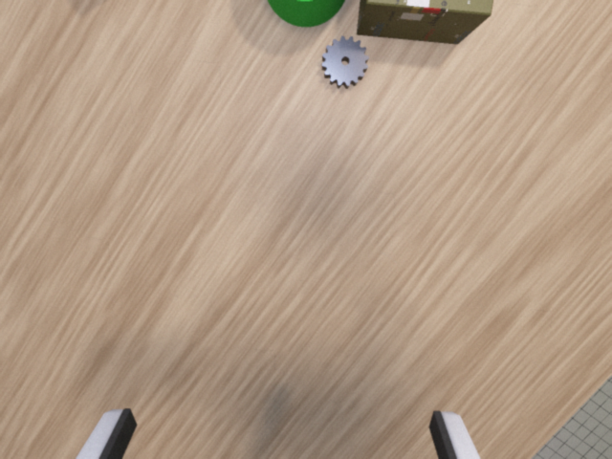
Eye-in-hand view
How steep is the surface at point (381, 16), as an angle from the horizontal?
Approximately 90 deg.
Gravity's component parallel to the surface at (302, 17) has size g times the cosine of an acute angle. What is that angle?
Approximately 5 deg.
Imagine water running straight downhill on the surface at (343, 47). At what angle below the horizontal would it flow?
Approximately 0 deg.
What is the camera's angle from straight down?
Approximately 9 deg.
